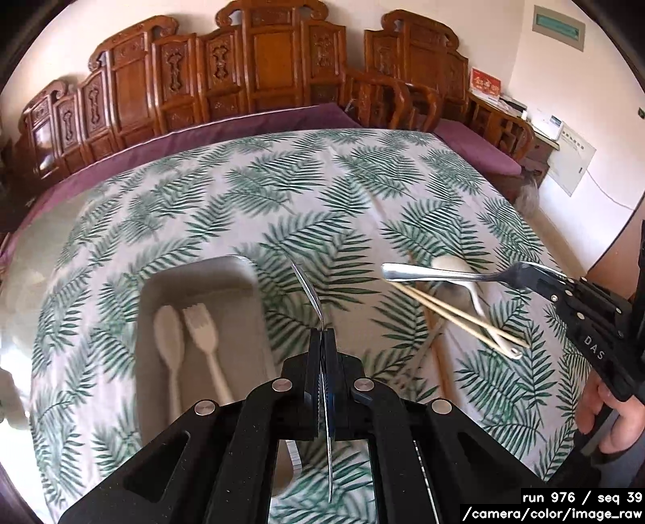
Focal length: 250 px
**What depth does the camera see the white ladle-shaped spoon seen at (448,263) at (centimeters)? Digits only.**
28.4

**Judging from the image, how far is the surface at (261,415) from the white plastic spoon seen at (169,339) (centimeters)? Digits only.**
19.6

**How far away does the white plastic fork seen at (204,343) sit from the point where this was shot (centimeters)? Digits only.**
21.9

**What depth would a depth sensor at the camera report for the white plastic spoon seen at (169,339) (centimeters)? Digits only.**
20.7

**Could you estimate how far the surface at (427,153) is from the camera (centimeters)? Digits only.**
51.3

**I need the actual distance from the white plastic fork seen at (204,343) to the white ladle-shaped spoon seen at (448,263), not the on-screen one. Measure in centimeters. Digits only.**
29.5

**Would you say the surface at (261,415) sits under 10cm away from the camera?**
yes

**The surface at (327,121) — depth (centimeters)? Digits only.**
85.9

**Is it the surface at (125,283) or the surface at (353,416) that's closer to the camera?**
surface at (353,416)

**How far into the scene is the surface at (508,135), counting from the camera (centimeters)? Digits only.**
87.5

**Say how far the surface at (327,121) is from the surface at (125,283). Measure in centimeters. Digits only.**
91.3

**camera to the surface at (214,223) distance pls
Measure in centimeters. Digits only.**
32.6

